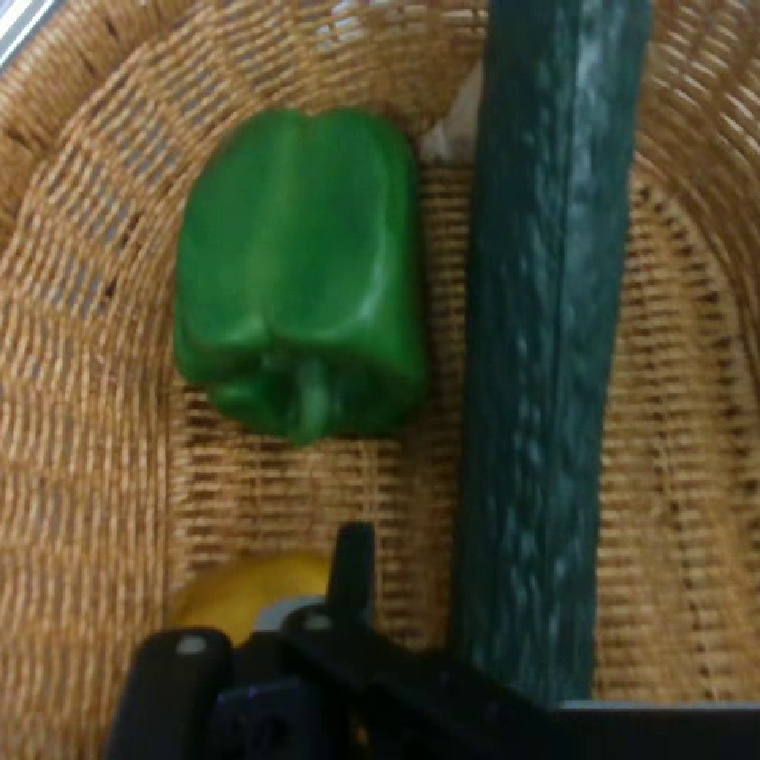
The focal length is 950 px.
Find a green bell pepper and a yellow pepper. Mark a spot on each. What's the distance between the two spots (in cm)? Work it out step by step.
Green bell pepper: pixel (300, 293), depth ~ 23.0 cm
Yellow pepper: pixel (243, 596), depth ~ 22.9 cm
Gap in the image plane ~ 7.4 cm
Depth gap = 23.0 - 22.9 = 0.1 cm
Distance = sqrt(gap in the image plane**2 + depth gap**2) = sqrt(7.4**2 + 0.1**2) = 7.4 cm
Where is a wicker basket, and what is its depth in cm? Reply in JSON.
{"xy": [62, 474], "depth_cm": 26.8}
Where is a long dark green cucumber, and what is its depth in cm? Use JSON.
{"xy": [545, 317], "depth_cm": 21.4}
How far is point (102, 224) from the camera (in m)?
0.289
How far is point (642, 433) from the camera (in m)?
0.273
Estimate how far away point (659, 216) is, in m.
0.292
